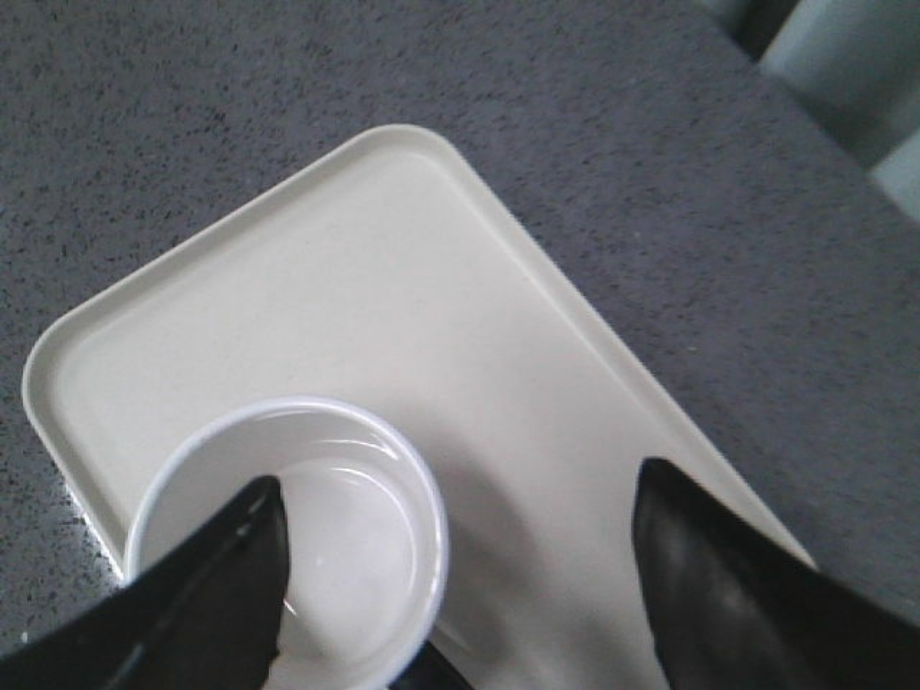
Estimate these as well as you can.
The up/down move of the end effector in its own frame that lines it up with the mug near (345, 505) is 10 centimetres down.
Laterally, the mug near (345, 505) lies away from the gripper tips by 5 centimetres left.
